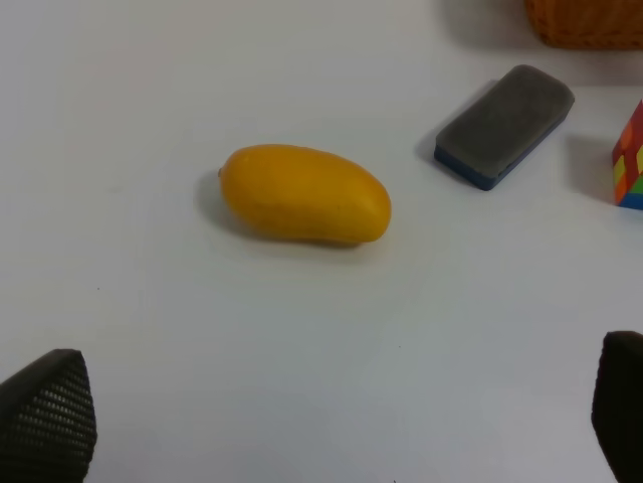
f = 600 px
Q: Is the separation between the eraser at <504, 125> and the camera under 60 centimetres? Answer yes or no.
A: yes
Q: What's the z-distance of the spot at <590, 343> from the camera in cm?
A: about 26.1 centimetres
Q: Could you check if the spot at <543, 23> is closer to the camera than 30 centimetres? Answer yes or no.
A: no
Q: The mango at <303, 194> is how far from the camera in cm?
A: about 25.9 centimetres
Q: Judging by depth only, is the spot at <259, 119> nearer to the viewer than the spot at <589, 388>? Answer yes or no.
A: no
